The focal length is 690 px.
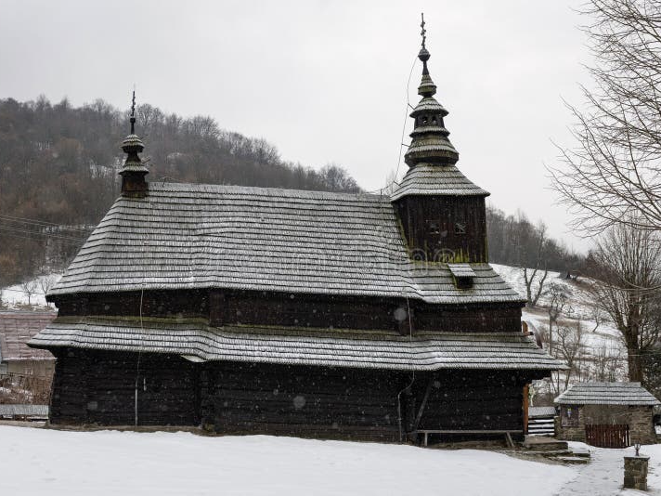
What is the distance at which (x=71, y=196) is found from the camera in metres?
68.8

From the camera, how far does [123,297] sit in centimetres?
1678

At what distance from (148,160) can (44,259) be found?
56617 mm

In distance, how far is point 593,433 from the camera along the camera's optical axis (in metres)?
21.4

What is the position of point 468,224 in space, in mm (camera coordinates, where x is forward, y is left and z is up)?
(19672, -3929, 676)

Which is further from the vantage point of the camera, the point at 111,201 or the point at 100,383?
the point at 111,201

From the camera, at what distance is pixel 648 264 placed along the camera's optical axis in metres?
27.7

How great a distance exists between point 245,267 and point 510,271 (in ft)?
211

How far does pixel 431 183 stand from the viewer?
19.8 meters

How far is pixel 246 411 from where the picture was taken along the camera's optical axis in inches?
647

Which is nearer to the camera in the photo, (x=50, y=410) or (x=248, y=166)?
(x=50, y=410)

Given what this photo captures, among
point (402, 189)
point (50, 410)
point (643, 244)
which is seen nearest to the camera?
point (50, 410)

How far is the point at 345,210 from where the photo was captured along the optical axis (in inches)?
781

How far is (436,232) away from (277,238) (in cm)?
455

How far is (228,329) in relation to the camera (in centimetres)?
1680

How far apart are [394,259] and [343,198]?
8.96 feet

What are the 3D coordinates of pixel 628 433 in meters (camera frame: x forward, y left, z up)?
(21.19, -9.13, -5.68)

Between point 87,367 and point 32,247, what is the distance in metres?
59.6

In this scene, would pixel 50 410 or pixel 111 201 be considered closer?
pixel 50 410

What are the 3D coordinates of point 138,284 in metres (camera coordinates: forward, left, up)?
(16.61, 4.62, -0.88)

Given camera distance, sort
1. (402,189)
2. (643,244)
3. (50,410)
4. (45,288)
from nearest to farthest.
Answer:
(50,410) → (402,189) → (643,244) → (45,288)

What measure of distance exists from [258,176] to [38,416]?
2040 inches

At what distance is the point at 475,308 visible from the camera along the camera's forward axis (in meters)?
18.2
